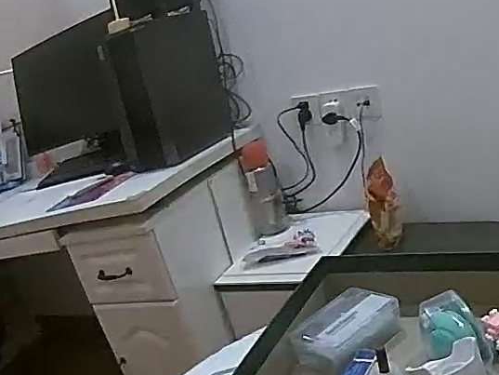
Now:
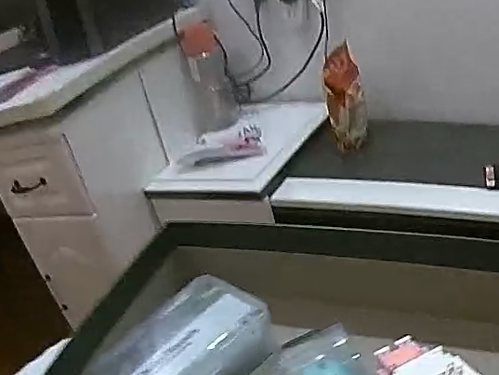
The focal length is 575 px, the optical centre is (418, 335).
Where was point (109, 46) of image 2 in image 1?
[184, 157]
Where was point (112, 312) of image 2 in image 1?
[294, 309]
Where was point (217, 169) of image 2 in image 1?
[279, 265]
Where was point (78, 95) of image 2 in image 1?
[164, 196]
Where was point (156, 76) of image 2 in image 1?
[221, 186]
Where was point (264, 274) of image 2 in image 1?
[393, 285]
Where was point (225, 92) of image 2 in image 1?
[277, 202]
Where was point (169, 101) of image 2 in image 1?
[232, 209]
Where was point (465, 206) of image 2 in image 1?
hidden
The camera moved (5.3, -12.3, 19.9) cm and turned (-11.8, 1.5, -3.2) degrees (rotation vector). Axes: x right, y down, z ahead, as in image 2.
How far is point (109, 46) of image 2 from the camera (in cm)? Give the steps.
Same point in image 1: (184, 157)
Lens distortion: too large to triangulate
Depth by eye ≈ 94.0 cm
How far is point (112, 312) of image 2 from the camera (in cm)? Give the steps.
Same point in image 1: (294, 309)
Lens distortion: too large to triangulate
Depth by eye ≈ 28.8 cm
